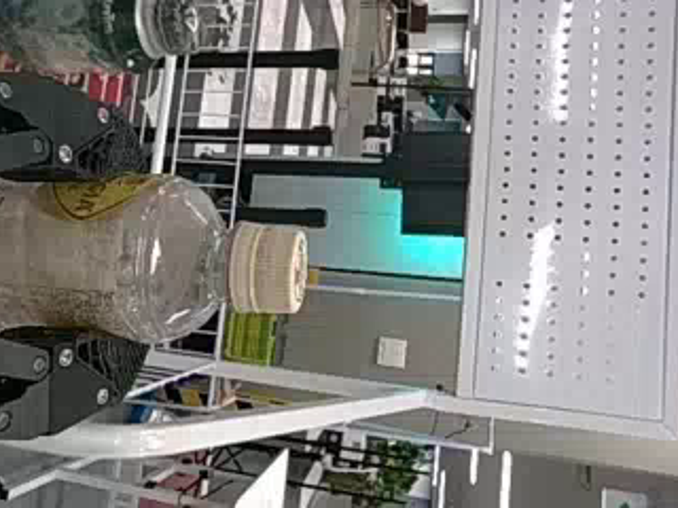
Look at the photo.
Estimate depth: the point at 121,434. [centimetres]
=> 22.6 centimetres
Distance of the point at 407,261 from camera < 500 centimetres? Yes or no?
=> Yes
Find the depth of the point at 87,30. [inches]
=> 11.0 inches
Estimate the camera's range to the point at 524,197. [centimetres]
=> 45.4 centimetres
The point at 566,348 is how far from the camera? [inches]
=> 17.2 inches
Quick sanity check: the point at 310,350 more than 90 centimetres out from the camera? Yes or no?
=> Yes
